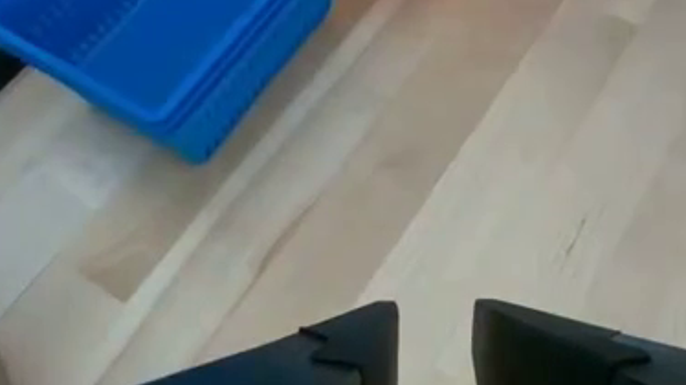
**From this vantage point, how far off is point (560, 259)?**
Maybe 296 millimetres.

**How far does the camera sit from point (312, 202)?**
Approximately 320 millimetres.

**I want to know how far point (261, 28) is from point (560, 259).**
Just about 186 millimetres.

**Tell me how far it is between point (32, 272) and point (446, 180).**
221 millimetres or so.

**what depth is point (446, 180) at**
That's 321 millimetres.

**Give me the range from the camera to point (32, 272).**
311 millimetres, roughly.

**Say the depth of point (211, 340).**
Approximately 288 millimetres.

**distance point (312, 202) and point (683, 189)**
Roughly 200 millimetres.

